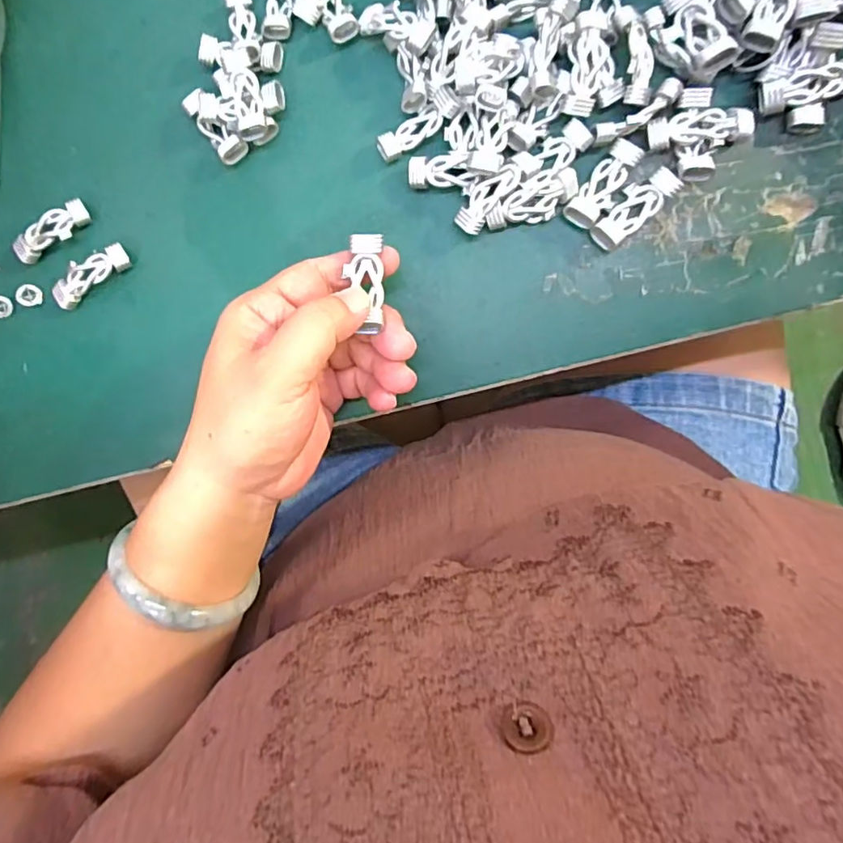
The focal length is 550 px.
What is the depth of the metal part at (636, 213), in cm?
26.1
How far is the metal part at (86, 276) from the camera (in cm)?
29.6
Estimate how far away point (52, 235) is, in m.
0.29
